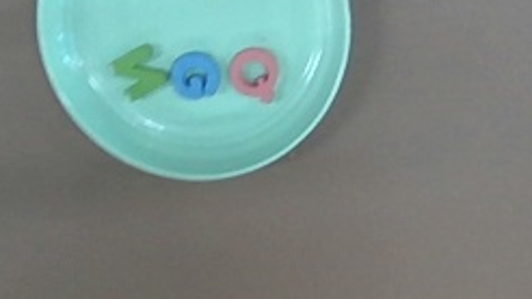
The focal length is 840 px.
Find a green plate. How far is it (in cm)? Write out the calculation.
Location: (191, 5)
Endpoints: (37, 22), (349, 22)
Size in the image = 349 - 37 = 312 px
True size ~ 19.9 cm
Distance = focal length * true size / size in the image = 840 * 19.9 / 312 = 53.6 cm
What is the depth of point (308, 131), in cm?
55.3
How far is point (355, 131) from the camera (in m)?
0.572
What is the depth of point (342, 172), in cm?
58.0
